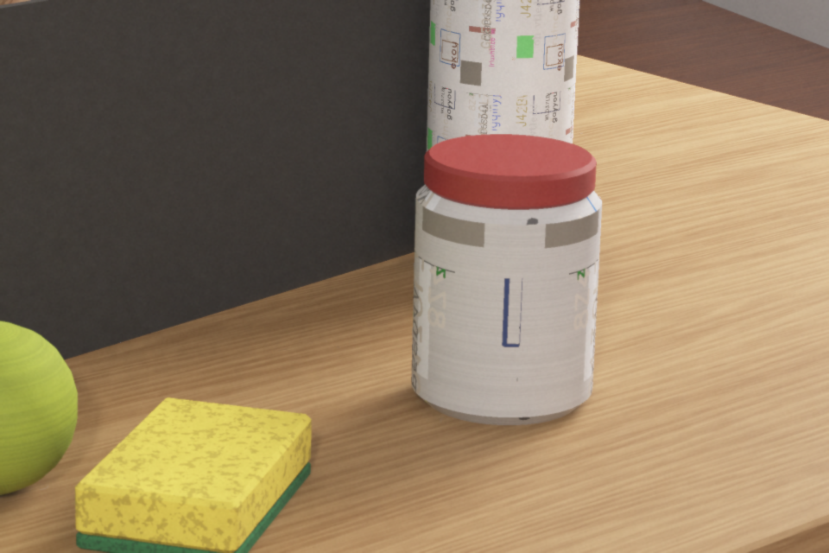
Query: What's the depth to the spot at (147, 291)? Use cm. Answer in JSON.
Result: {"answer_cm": 114.7}
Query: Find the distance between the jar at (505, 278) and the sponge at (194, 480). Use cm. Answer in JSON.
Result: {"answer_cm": 18.2}
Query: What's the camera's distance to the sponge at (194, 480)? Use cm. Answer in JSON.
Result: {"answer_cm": 91.4}
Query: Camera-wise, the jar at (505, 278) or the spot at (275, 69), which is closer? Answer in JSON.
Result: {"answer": "jar at (505, 278)"}
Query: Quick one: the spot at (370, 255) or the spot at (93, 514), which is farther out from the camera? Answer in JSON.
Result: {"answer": "spot at (370, 255)"}
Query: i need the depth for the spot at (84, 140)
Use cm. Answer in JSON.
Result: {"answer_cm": 109.5}
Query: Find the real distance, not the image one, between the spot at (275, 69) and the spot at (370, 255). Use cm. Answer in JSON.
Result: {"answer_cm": 13.3}
